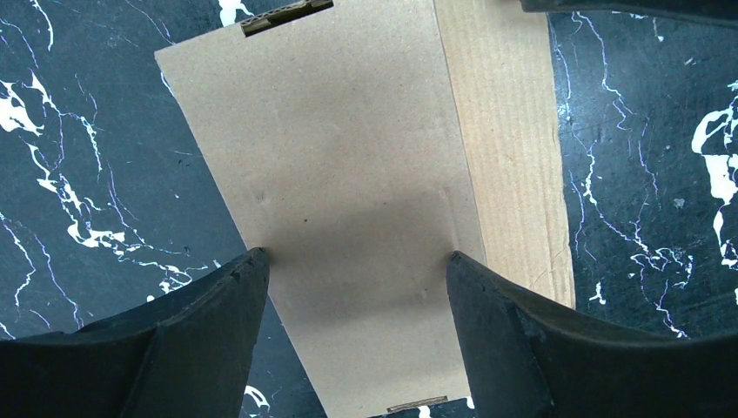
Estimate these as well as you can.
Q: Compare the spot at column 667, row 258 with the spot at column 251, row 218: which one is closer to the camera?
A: spot at column 251, row 218
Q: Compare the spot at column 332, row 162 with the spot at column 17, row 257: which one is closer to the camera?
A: spot at column 332, row 162
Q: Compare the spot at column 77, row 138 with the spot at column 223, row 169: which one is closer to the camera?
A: spot at column 223, row 169
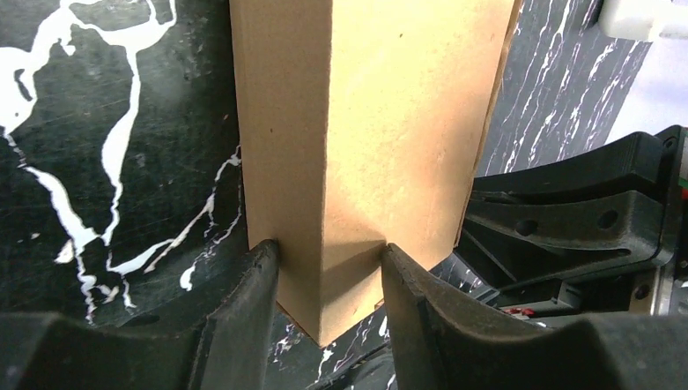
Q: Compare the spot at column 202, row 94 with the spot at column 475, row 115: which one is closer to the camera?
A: spot at column 202, row 94
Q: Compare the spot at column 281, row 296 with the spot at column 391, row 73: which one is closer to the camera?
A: spot at column 391, row 73
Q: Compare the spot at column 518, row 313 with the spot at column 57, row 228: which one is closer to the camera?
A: spot at column 57, row 228
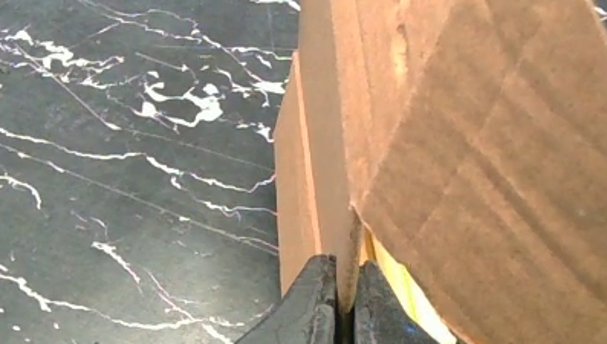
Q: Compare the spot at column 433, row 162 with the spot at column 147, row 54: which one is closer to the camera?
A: spot at column 433, row 162
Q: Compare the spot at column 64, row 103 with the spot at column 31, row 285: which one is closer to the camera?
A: spot at column 31, row 285
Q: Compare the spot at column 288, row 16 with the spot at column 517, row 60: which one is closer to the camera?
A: spot at column 517, row 60
